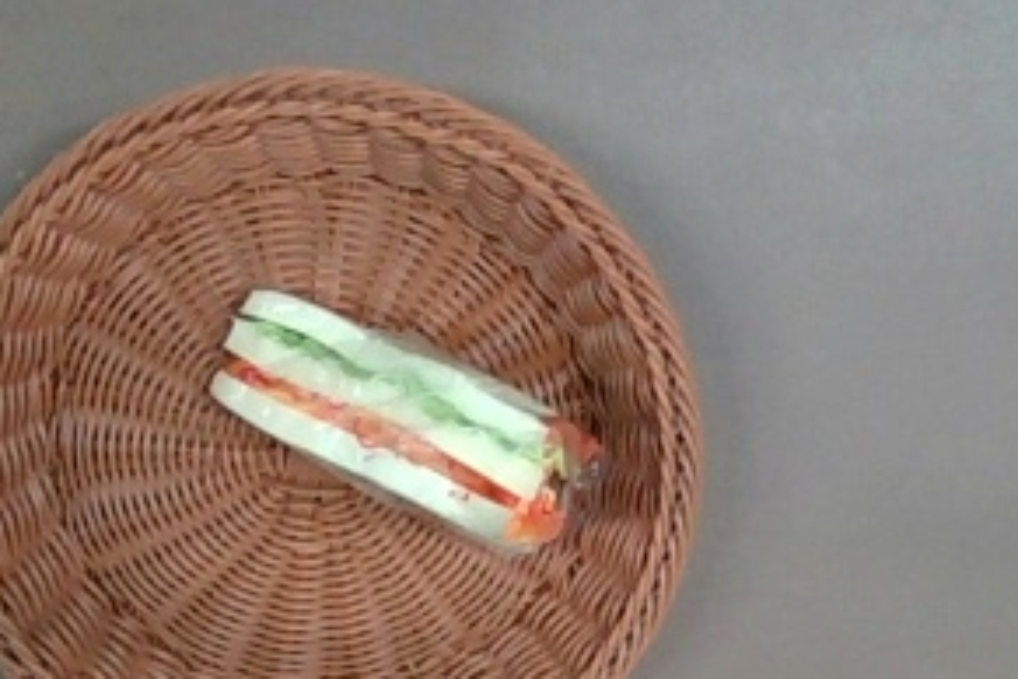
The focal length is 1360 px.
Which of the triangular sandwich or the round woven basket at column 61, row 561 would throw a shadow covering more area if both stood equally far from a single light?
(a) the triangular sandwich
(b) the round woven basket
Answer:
(b)
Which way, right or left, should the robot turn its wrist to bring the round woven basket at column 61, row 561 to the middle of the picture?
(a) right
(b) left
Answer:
(b)
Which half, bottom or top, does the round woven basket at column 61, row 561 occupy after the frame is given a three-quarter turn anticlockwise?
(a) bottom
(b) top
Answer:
(b)
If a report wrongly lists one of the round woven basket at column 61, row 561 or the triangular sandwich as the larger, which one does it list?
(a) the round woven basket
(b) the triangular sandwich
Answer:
(b)
